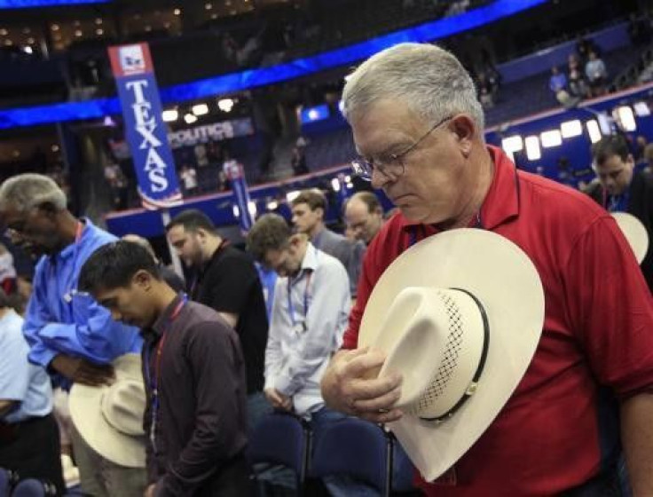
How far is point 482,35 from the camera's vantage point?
26.3 meters

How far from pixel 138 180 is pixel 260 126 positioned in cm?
2043

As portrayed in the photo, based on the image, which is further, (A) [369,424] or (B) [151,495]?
(A) [369,424]

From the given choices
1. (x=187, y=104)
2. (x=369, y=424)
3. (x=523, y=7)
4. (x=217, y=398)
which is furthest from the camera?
(x=187, y=104)

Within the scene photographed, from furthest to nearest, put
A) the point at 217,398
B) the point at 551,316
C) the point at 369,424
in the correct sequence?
the point at 369,424
the point at 217,398
the point at 551,316

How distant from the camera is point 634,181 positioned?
356cm

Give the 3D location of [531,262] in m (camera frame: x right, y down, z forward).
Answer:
(0.34, 0.02, 1.16)

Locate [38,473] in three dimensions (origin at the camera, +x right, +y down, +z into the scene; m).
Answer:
(-1.38, 1.08, 3.32)

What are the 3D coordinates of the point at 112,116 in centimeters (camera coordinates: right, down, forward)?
(-836, -514, 2698)

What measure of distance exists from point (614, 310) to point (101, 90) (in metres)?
28.6

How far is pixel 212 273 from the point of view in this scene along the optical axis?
13.3 ft

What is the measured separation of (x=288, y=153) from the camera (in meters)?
27.6

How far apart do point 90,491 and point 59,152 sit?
27.4 metres

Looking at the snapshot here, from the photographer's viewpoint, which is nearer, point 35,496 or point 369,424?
point 35,496

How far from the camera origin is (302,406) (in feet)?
12.4

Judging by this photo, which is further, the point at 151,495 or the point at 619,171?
the point at 619,171

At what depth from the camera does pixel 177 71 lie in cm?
3019

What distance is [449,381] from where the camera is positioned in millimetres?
1176

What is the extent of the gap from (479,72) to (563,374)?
25.3 metres

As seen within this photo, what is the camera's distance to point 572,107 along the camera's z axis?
1520 centimetres

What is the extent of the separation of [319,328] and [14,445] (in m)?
1.60

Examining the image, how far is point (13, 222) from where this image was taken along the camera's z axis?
285cm

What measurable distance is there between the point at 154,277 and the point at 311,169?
77.2ft
